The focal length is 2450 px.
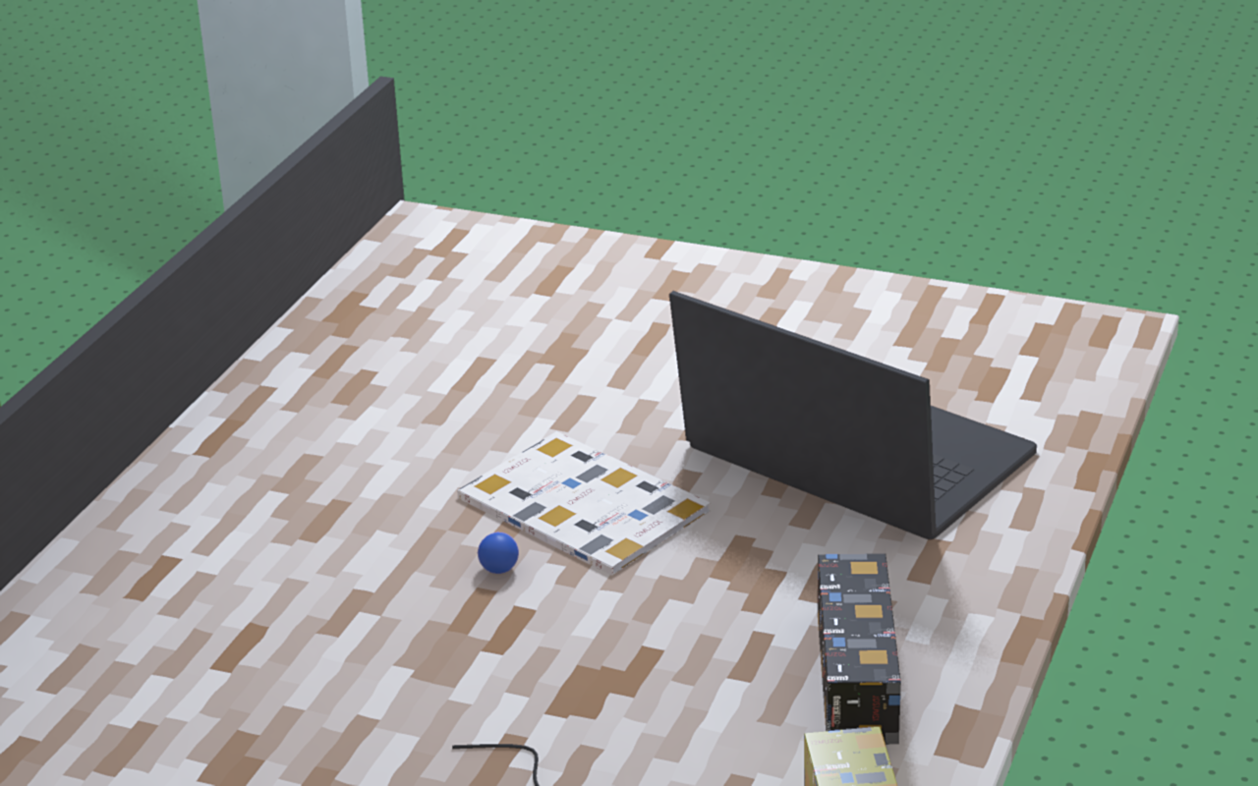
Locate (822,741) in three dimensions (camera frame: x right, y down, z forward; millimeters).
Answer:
(172, 310, 2180)

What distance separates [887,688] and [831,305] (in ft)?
2.800

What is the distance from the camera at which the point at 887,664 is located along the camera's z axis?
88.85 inches

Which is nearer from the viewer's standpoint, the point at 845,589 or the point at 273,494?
the point at 845,589

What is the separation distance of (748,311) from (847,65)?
267.1 centimetres

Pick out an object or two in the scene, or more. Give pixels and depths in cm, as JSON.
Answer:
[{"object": "ball", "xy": [497, 552], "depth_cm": 250.4}, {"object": "laptop", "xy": [832, 421], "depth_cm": 255.3}]

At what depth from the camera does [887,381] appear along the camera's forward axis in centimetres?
246.7

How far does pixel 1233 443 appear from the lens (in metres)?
4.134

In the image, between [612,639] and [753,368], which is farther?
[753,368]

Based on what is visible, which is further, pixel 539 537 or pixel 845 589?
pixel 539 537

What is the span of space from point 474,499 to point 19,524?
477 mm

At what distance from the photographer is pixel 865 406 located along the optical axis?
2.508 meters

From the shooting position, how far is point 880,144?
519.3cm

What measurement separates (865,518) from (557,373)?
18.30 inches

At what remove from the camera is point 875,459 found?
2.542m

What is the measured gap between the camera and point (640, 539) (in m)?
2.557

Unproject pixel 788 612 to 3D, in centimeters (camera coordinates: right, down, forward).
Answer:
(16.0, 22.1, 245.7)

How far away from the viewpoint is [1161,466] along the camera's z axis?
408.1 centimetres
